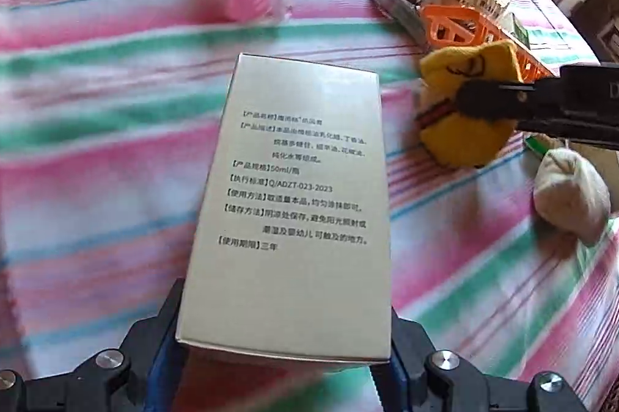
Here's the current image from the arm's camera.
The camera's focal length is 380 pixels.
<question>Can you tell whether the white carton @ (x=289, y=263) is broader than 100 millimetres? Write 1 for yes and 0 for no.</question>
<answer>0</answer>
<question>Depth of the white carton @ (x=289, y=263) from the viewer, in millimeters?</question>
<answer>Around 88 millimetres</answer>
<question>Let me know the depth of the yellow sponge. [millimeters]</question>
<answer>Around 186 millimetres</answer>
